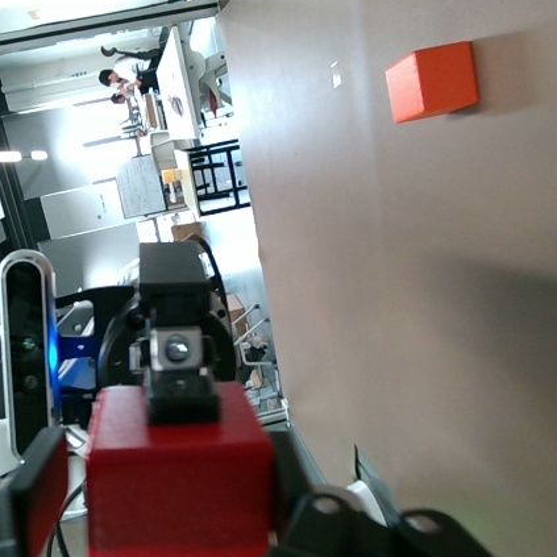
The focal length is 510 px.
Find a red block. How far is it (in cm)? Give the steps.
Pixel: (432, 82)
Endpoints: (426, 49), (438, 114)
Size in pixels = √((438 − 426)² + (114 − 49)²) = 66 px
Actual size ≈ 5.1 cm
Depth = focal length × actual size ÷ size in pixels = 510 × 5.1 ÷ 66 = 39.4 cm
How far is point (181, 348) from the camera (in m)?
0.170
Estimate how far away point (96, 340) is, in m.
0.306
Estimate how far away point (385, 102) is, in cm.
55.2
